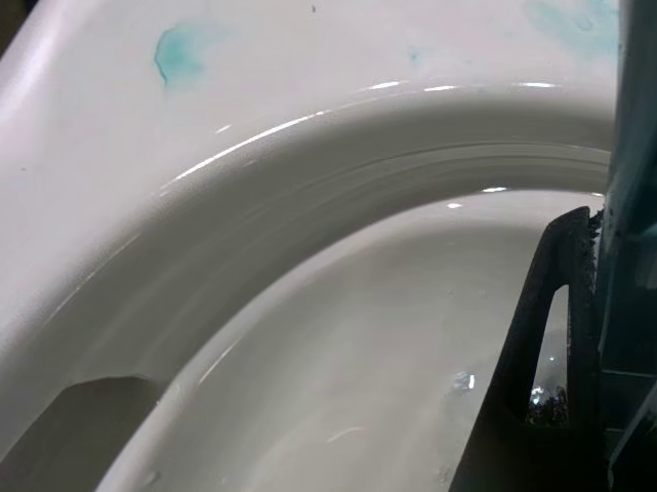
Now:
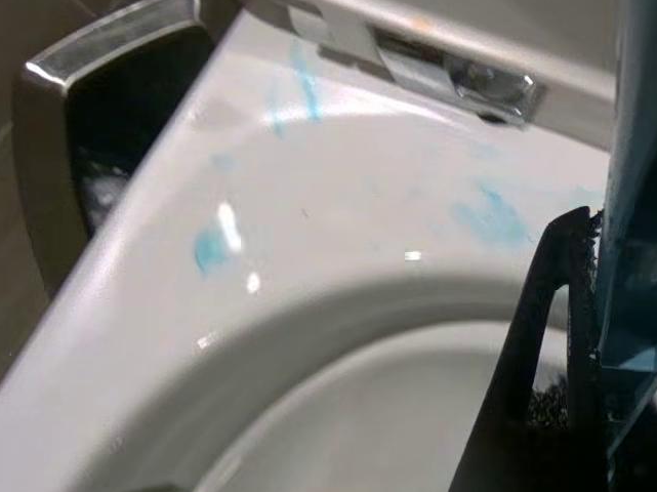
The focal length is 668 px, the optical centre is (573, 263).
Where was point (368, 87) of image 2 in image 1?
out of view
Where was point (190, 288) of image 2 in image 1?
[148, 110]
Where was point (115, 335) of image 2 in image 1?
[43, 173]
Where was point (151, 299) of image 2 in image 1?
[93, 124]
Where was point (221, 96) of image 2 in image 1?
out of view
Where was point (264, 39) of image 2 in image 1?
out of view
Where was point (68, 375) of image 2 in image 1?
out of view
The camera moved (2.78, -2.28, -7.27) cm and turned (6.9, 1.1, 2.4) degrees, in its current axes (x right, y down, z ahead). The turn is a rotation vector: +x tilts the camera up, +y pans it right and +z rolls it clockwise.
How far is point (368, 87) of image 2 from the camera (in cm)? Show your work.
In image 1: out of view, so can't triangulate
Depth ≈ 26.5 cm
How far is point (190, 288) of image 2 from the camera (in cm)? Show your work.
In image 1: (148, 110)
Lens distortion: small
With the camera's turn undone = (148, 110) rotated by (-6.9, -1.1, -2.4) degrees = (134, 209)
Disparity in y = 209 - 288 = -79 px
Pixels from centre = 209 - 263 = -54 px
Depth = (focal length × move down - pixels from centre × move ahead) / disparity = (668 × (-2.28) - (-54) × (-7.27)) / (-79) = (-1523.04 - 392.58) / (-79) = -1915.62 / (-79) = 24.2 cm
